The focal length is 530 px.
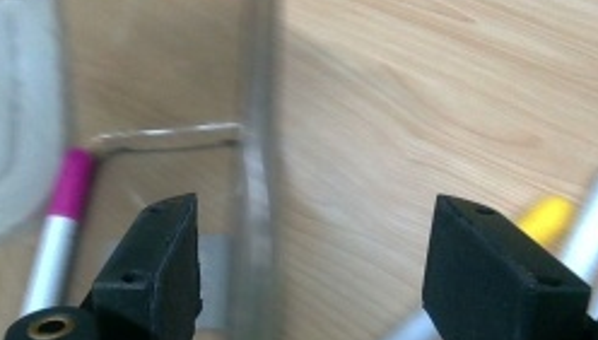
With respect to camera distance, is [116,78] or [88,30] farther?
[88,30]

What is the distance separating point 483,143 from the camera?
289 millimetres

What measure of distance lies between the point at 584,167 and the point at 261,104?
0.637 ft

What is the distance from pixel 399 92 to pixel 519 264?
0.805 ft

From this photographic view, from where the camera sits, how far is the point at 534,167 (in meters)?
0.278

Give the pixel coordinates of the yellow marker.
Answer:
(425,329)

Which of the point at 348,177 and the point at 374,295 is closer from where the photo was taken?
the point at 374,295

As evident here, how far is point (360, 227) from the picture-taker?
27.1 centimetres

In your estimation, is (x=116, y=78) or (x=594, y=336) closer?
(x=594, y=336)

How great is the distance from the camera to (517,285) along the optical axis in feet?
0.244

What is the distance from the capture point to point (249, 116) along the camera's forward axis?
15.7 cm

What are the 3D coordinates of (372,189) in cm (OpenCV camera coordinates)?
(3.8, 1.1, 28.2)

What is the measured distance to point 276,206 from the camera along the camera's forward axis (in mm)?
280

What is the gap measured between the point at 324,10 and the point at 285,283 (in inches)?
7.52

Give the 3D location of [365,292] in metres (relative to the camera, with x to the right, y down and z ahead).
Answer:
(0.031, 0.059, 0.251)

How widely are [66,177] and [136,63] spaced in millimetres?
102

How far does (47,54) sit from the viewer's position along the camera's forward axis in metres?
0.364

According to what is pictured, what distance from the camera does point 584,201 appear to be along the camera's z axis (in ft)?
0.868
